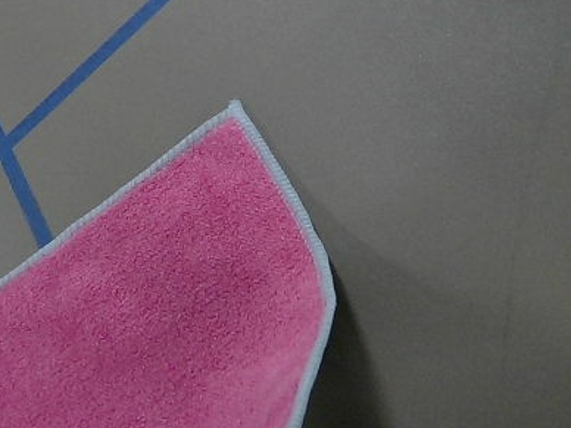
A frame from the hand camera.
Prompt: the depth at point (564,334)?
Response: Approximately 0.253 m.

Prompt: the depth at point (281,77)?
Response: Approximately 0.317 m.

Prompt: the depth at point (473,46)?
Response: Approximately 0.285 m.

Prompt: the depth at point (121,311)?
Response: Approximately 0.318 m.

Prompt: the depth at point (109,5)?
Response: Approximately 0.369 m.

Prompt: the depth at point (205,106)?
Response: Approximately 0.330 m.

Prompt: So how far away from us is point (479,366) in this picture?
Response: Approximately 0.261 m.

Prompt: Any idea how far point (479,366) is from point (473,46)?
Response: Approximately 0.129 m.

